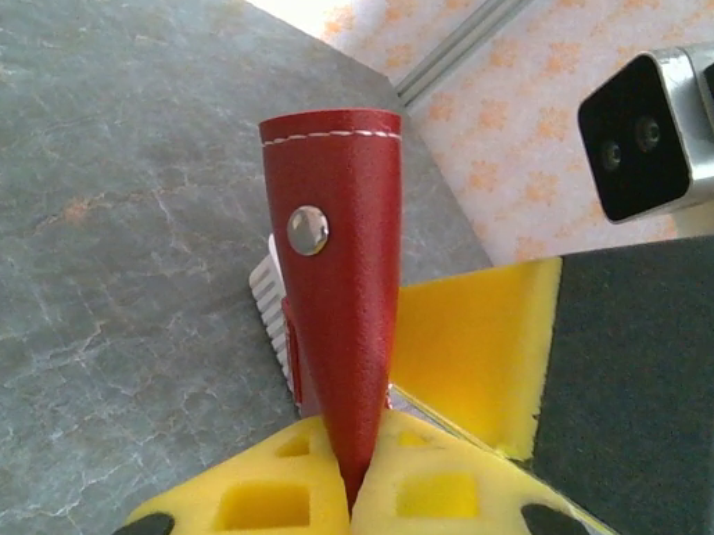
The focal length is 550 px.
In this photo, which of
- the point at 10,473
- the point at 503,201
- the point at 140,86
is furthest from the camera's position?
the point at 503,201

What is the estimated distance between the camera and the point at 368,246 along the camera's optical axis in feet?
0.236

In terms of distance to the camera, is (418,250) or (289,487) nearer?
(289,487)

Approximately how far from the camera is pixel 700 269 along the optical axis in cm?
9.0

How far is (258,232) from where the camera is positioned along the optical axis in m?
0.420

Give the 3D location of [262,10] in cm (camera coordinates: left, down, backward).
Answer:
(11.6, -31.7, -65.5)

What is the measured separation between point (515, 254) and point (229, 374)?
0.557 m

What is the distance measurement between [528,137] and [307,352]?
779 millimetres

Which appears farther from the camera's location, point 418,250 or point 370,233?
point 418,250

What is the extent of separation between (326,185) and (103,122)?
0.350 meters

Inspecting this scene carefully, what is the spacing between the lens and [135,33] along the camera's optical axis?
0.443m

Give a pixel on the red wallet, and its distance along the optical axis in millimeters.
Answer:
[343,286], 72 millimeters

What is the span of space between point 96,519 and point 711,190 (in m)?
0.259

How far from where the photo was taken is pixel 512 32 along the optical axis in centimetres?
80.7

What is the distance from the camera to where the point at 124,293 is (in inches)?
12.05

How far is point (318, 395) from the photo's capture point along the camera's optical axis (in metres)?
0.076

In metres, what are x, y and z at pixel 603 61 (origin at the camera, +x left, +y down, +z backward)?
(-0.334, -0.278, -0.721)

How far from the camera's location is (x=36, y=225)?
28.9 centimetres
